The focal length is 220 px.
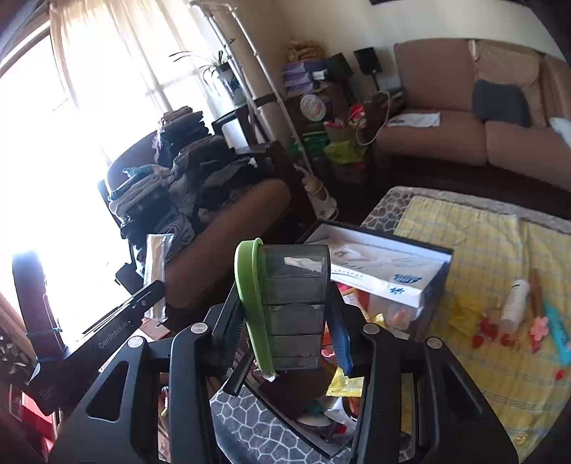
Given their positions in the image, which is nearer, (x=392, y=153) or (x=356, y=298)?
(x=356, y=298)

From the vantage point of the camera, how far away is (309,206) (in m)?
1.10

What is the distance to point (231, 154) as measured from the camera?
1009mm

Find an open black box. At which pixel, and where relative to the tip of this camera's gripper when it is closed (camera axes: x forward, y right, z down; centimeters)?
[385,271], offset (16.1, 14.6, 2.4)

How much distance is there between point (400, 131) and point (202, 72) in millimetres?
1299

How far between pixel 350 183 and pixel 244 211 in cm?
90.9

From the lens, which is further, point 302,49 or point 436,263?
point 302,49

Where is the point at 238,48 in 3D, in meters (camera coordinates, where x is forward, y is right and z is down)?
(1.271, -0.353, -1.417)

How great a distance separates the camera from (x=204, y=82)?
1178 millimetres

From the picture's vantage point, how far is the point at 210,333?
74 millimetres

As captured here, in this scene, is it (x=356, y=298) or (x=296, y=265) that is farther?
(x=356, y=298)

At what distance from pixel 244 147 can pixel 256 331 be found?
1.18 metres

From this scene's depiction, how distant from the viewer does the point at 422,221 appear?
0.48m

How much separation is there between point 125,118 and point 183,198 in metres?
0.81

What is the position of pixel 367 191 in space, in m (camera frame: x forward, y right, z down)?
(1.416, 0.569, -0.262)

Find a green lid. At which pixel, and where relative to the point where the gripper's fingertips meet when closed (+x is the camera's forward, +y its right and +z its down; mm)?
(251, 297), offset (-31, -16, -5)

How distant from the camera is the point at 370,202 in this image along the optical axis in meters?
1.33

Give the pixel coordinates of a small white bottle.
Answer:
(514, 303)

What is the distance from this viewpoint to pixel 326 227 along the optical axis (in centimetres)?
46.0

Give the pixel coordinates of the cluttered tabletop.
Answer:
(500, 250)

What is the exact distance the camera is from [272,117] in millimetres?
1583
